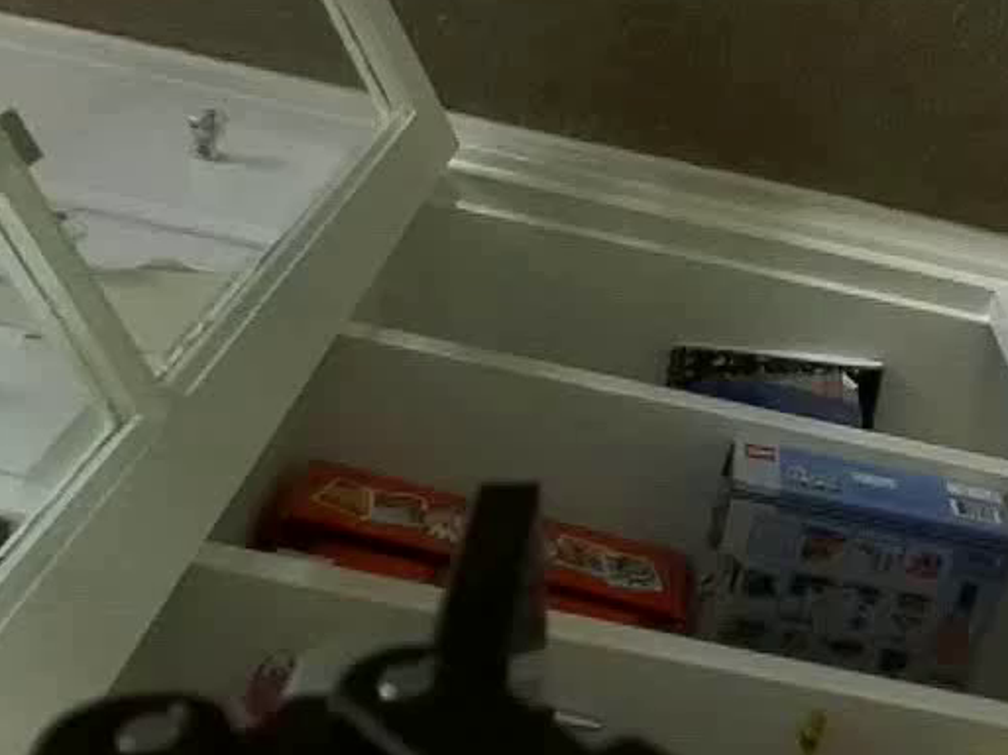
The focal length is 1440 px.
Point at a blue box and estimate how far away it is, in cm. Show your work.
Location: (859, 573)
Edge pixels: (713, 534), (1001, 595)
Apparent size = sqrt((1001 - 713)^2 + (595 - 534)^2) = 294 px
Actual size ≈ 19.9 cm
Depth = focal length * actual size / apparent size = 1440 * 19.9 / 294 = 97.5 cm
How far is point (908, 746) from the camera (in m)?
0.729
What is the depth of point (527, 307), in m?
1.301
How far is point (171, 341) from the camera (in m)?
0.803
